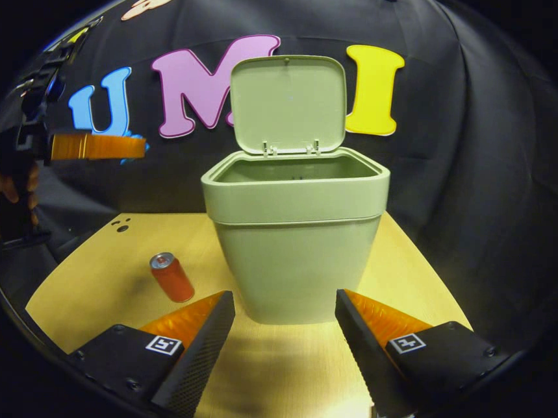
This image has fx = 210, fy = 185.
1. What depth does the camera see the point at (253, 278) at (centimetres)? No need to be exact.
About 24 centimetres.
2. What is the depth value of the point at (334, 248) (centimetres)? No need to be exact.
Looks like 21 centimetres.
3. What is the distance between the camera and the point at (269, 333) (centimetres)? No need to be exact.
Its depth is about 29 centimetres.
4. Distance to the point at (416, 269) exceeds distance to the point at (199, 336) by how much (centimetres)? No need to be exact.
About 30 centimetres.
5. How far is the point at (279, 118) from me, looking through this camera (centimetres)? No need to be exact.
Maybe 32 centimetres.
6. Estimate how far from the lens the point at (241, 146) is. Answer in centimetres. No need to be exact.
34 centimetres from the camera.
